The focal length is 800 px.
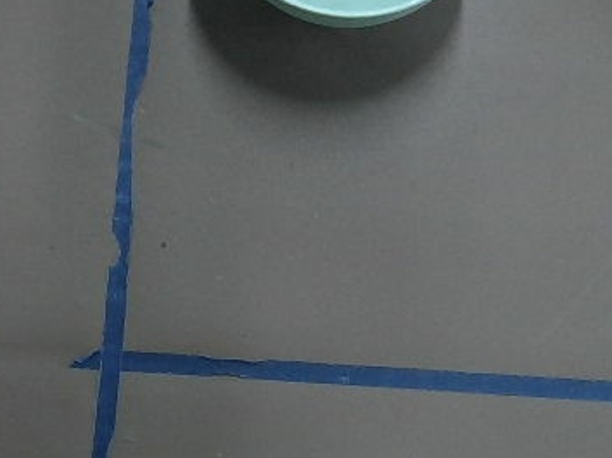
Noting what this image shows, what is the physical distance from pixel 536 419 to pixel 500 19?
0.20 meters

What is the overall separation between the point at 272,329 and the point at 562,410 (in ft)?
0.47

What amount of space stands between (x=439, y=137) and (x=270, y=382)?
145 mm

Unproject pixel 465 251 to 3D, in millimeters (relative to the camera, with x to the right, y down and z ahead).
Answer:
(77, 11, 390)

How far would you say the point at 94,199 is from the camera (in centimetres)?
38.8

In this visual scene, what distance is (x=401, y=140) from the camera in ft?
1.30

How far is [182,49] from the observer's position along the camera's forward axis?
15.73 inches

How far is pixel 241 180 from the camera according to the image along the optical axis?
1.285ft

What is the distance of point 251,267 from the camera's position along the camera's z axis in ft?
1.27

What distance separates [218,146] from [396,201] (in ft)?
0.30

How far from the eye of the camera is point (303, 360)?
381 mm

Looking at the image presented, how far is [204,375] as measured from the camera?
1.242 ft

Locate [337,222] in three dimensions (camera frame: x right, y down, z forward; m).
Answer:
(0.015, -0.003, 0.390)

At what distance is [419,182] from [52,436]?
214mm

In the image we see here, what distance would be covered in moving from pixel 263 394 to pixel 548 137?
0.19 m

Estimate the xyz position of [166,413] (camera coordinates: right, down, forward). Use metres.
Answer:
(-0.066, 0.088, 0.375)

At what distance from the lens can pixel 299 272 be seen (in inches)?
15.21

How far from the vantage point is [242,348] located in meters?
0.38

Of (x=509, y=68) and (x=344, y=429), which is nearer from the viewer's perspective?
(x=344, y=429)

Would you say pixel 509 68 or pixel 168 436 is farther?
pixel 509 68
